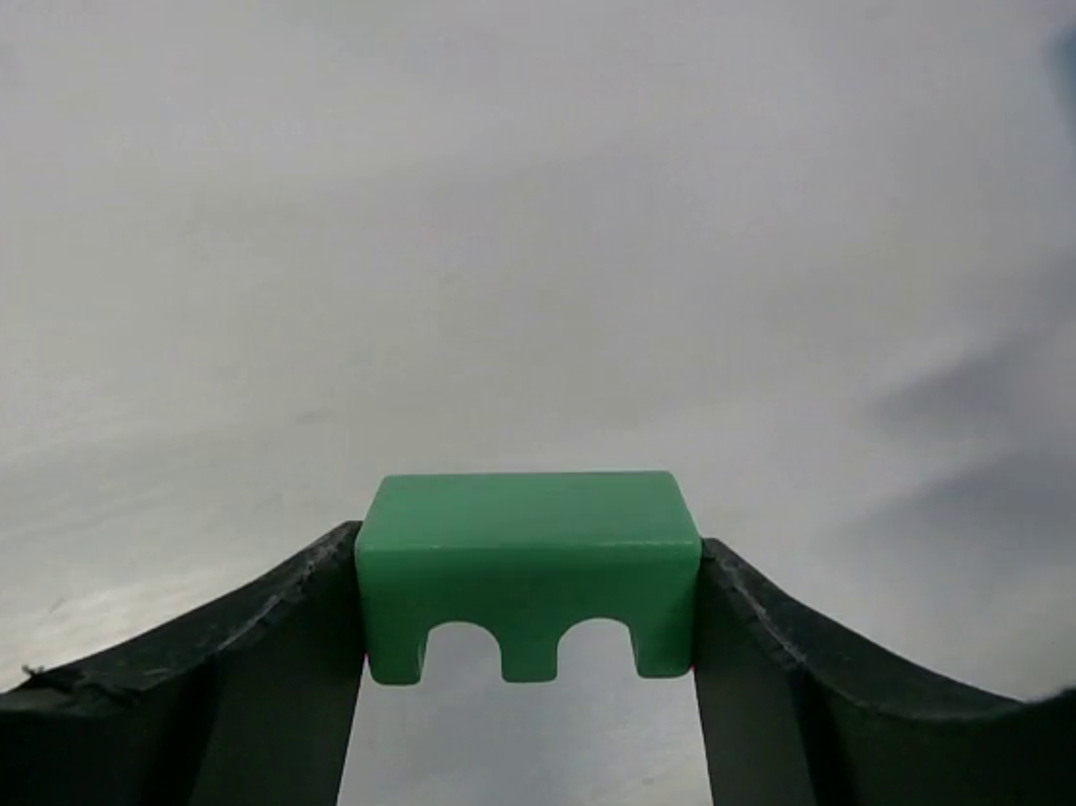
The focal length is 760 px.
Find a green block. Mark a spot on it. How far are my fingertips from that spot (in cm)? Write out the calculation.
Where the fingertips would meet: pixel (530, 550), depth ≈ 14.9 cm
Green block: pixel (525, 556), depth ≈ 12.6 cm
Forward = object depth − fingertip depth = 12.6 − 14.9 = -2.3 cm
Right of the fingertips ≈ 0.0 cm
Down from the fingertips ≈ -0.2 cm
Total distance = √(forward² + right² + down²) = √((-2.3)² + 0.0² + (-0.2)²) = 2.3 cm
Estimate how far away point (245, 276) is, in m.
0.275
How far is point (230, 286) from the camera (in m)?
0.272
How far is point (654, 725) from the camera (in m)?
0.285
